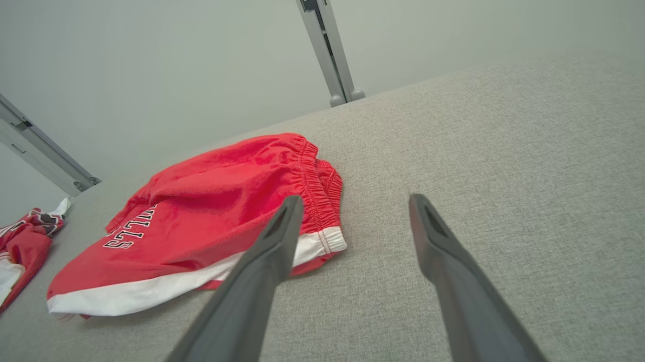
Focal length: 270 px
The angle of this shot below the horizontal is 42°.
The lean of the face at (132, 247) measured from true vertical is 65°.
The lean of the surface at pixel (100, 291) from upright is 66°.
